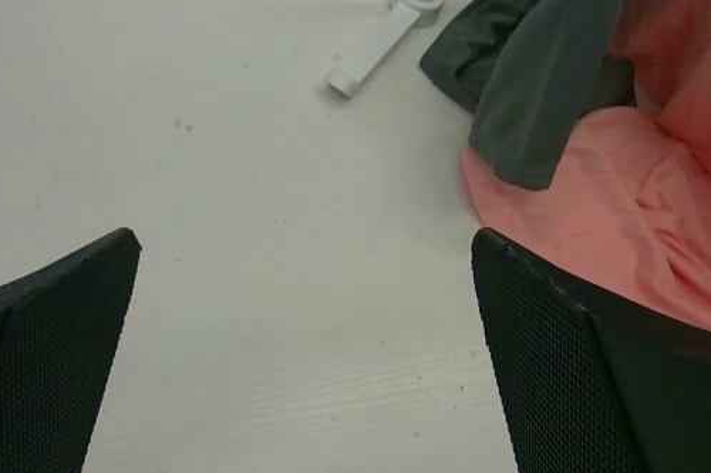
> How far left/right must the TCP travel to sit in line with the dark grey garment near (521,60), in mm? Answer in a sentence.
For the fingers to line up with the dark grey garment near (521,60), the hand should shift 158 millimeters right.
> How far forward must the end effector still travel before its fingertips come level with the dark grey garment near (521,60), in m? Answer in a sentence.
Only counting the approach direction, the dark grey garment near (521,60) is forward of the fingertip plane by 0.268 meters.
